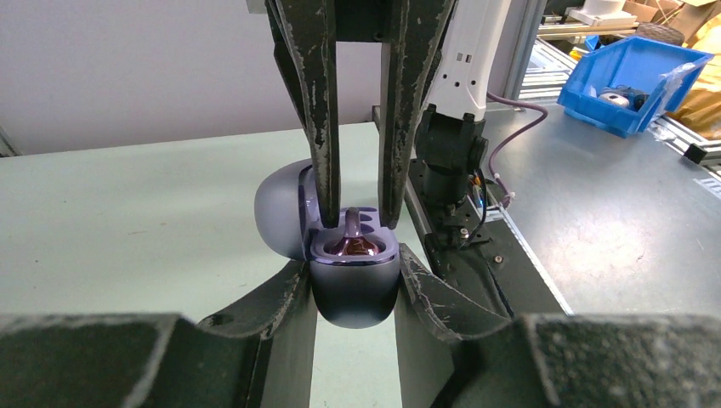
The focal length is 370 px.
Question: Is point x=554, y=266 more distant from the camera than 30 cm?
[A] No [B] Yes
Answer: [B]

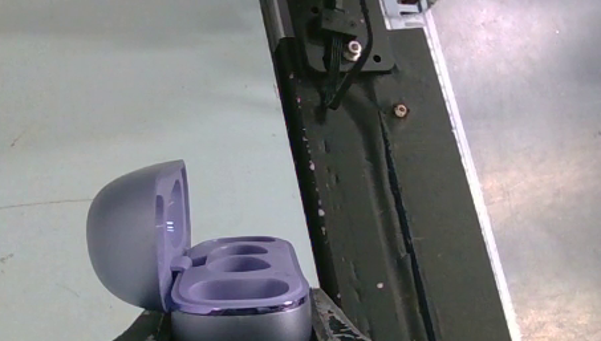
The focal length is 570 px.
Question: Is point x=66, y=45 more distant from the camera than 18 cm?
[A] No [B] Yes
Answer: [B]

